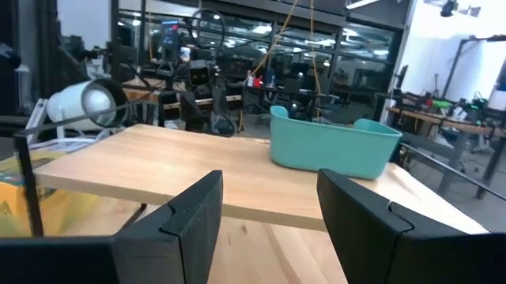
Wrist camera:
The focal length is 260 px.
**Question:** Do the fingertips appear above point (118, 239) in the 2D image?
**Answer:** yes

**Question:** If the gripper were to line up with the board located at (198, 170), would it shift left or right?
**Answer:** left

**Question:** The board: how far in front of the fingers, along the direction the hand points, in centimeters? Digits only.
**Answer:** 14.8

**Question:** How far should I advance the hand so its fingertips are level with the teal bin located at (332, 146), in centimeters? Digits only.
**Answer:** 18.2

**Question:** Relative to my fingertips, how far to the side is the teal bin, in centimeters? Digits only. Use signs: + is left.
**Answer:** -8.3

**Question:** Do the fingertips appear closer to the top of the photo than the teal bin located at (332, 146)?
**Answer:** no

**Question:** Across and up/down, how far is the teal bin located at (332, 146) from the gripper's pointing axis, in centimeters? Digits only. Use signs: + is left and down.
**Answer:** (-8.3, 5.5)

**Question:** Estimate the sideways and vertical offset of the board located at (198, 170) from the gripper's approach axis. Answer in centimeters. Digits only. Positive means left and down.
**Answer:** (6.6, 6.9)

